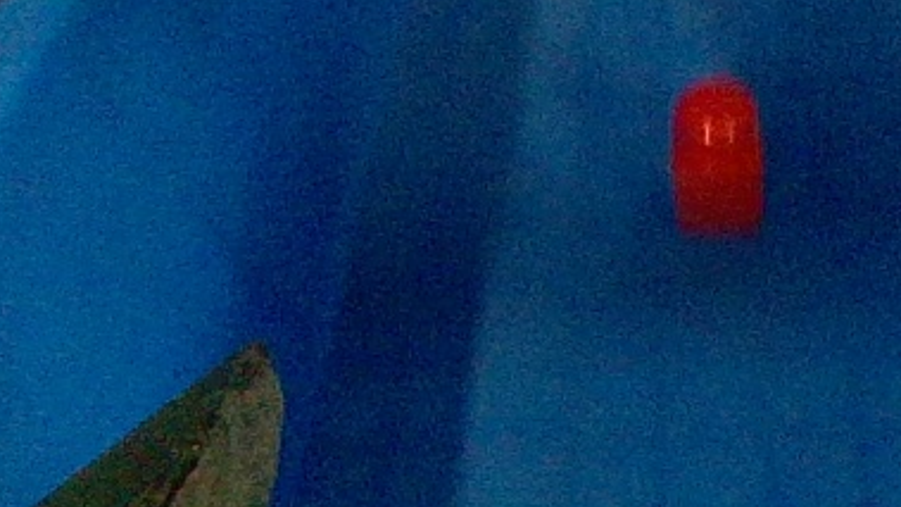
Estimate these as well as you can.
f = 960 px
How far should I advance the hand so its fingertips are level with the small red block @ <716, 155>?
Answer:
19.7 cm
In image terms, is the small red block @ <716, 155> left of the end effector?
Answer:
no
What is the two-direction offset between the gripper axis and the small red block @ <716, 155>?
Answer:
right by 3.0 cm, then down by 8.4 cm
